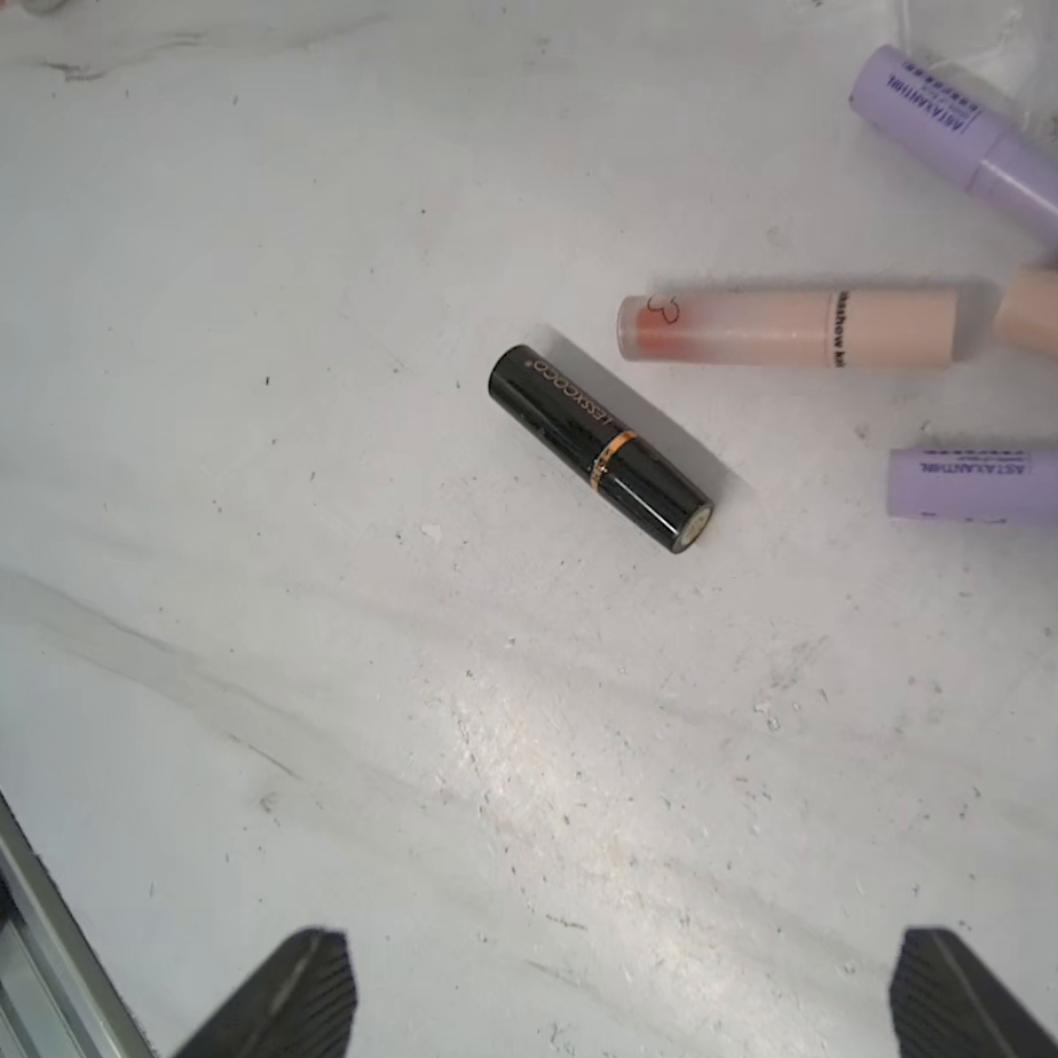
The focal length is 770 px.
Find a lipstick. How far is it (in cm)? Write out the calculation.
Position in the image: (632, 478)
Edge pixels: (496, 364), (701, 532)
Apparent size = √((701 − 496)² + (532 − 364)²) = 265 px
Actual size ≈ 8.0 cm
Depth = focal length × actual size ÷ apparent size = 770 × 8.0 ÷ 265 = 23.2 cm
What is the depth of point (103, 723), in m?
0.326
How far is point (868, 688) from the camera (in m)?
0.207
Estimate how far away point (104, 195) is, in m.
0.353
